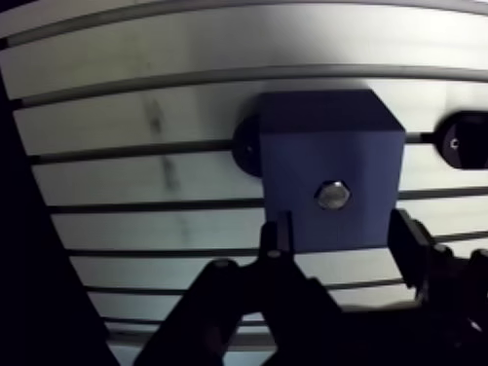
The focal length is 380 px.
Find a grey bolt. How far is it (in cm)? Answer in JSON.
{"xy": [332, 196], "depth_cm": 19.9}
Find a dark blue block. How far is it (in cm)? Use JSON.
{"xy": [332, 131], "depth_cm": 18.3}
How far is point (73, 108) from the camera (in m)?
0.240
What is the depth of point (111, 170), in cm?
27.0
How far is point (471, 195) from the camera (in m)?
0.289
